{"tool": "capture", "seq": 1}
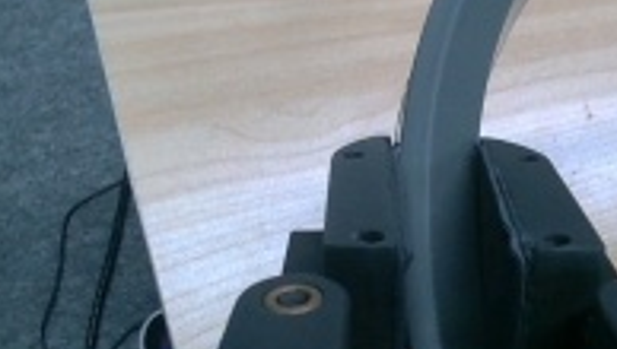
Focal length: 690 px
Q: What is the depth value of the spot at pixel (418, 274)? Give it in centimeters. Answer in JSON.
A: {"result_cm": 9.2}
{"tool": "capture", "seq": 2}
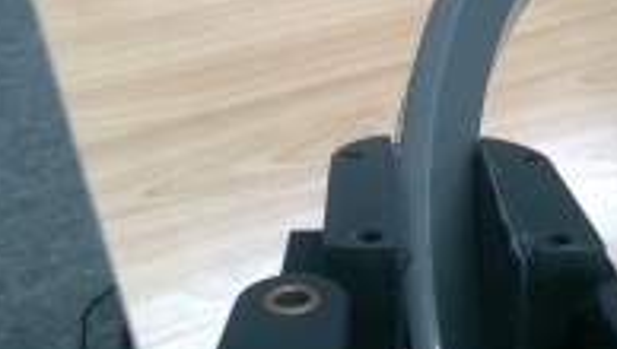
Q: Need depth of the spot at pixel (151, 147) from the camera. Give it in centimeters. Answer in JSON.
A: {"result_cm": 41.7}
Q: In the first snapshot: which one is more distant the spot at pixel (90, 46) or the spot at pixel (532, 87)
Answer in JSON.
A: {"result": "spot at pixel (90, 46)"}
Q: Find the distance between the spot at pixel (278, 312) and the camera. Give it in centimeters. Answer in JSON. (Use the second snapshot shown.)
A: {"result_cm": 7.4}
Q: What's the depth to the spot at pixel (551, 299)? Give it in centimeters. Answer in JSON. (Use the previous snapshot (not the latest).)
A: {"result_cm": 7.6}
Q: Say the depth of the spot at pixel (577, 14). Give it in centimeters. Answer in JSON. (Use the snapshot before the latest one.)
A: {"result_cm": 29.8}
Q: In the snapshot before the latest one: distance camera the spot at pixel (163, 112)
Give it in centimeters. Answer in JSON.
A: {"result_cm": 25.9}
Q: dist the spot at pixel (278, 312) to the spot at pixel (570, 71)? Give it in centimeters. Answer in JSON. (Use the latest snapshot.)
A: {"result_cm": 43.9}
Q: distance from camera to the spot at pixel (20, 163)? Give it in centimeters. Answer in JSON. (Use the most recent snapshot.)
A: {"result_cm": 109.5}
